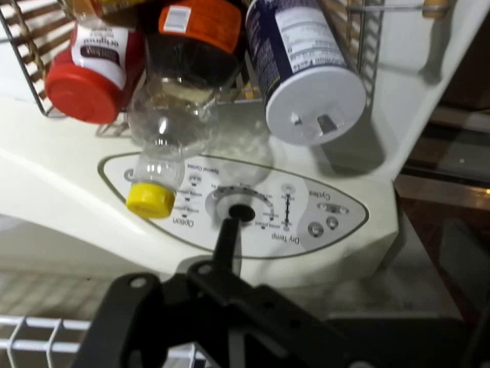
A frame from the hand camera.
max dimension of the bottle located at 158,175 = 68 mm
the bottle located at 158,175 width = 37 mm
the small can located at 312,90 → the bottle located at 158,175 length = 137 mm
lens-to-small can located at 312,90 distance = 293 mm
